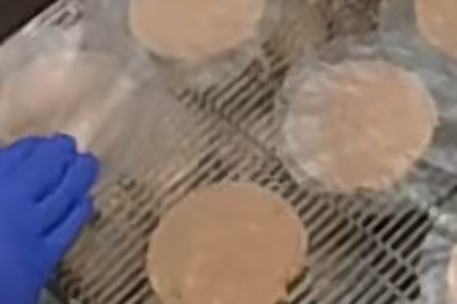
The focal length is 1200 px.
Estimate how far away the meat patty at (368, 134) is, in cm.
69.0
